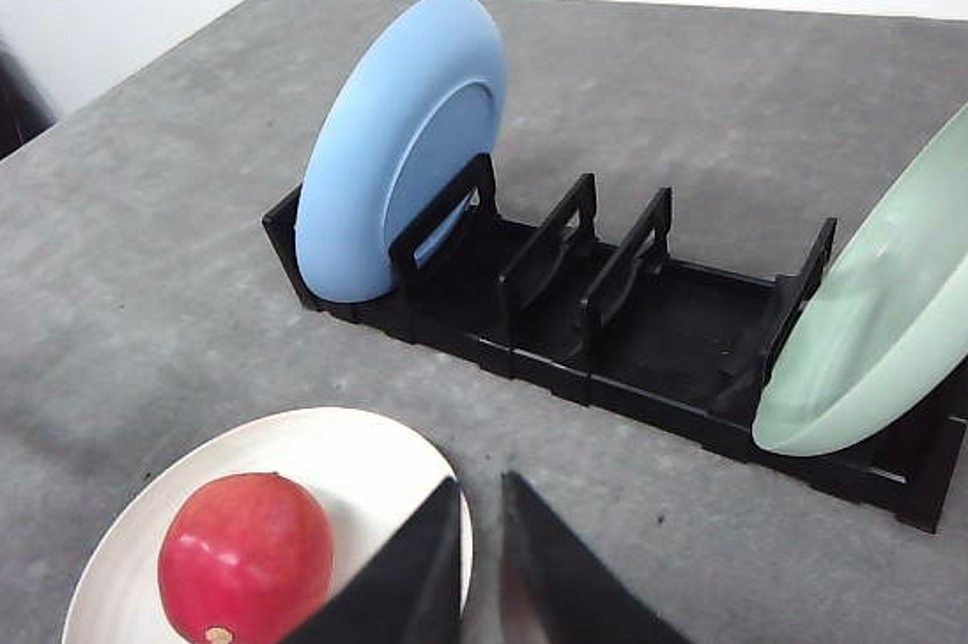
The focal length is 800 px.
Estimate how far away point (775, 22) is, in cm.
71.8
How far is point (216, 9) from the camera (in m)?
1.166
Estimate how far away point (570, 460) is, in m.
0.429
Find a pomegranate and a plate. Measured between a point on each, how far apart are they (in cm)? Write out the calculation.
Pomegranate: pixel (245, 559), depth ≈ 34.4 cm
Plate: pixel (370, 471), depth ≈ 44.2 cm
Difference in the image plane ≈ 4.4 cm
Depth difference = 44.2 - 34.4 = 9.8 cm
Distance = √(difference in the image plane² + depth difference²) = √(4.4² + 9.8²) = 10.7 cm
